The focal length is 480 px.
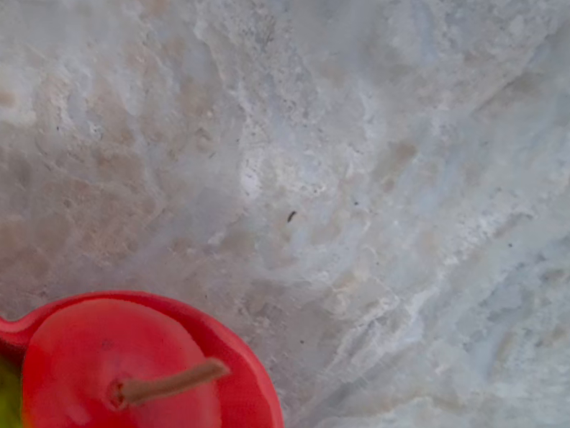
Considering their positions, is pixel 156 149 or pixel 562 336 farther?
pixel 562 336

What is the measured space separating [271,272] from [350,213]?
0.034 metres

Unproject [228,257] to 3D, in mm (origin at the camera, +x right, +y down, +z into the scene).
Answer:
(-21, 15, 182)

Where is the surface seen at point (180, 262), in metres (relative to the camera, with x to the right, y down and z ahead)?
(-0.038, 0.016, 0.175)

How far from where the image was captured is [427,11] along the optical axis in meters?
0.190

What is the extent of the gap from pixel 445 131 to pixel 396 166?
1.9cm

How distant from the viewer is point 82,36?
0.151 metres

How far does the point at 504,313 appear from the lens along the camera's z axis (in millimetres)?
227

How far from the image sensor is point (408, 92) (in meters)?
0.194

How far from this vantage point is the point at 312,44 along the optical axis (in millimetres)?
178

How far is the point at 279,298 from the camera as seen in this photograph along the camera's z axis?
0.192 m

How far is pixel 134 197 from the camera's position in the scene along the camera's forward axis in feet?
0.542

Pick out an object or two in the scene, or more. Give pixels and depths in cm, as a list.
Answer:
- red apple (120, 402): 9.2 cm

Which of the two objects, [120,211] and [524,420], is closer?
[120,211]

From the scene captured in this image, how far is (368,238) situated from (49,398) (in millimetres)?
135

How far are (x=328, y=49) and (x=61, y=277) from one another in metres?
0.115

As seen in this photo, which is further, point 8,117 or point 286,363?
point 286,363

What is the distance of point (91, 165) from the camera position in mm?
158
